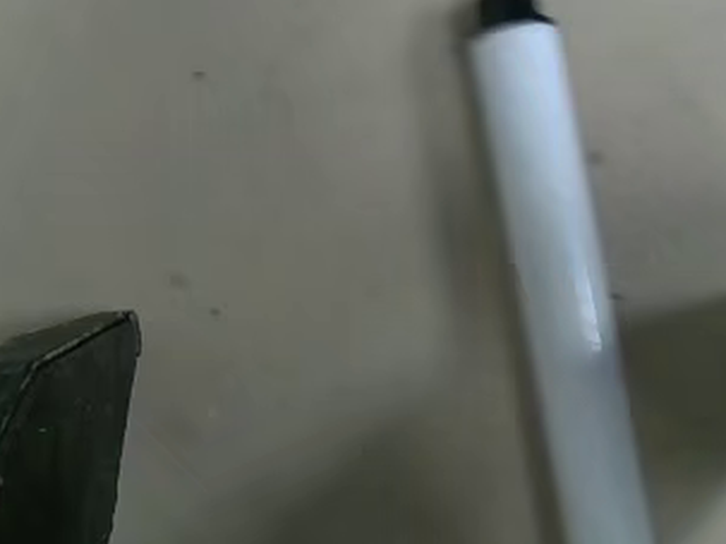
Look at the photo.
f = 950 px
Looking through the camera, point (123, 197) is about 0.110 m away.
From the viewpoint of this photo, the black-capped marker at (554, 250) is 0.101 m away.
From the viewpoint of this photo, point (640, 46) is 0.108 m away.
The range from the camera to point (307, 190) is 0.109 m.
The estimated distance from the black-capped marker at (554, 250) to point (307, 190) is 0.029 m.
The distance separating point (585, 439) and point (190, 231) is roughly 0.050 m.
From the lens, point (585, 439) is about 0.100 m away.
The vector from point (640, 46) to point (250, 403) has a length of 0.061 m.
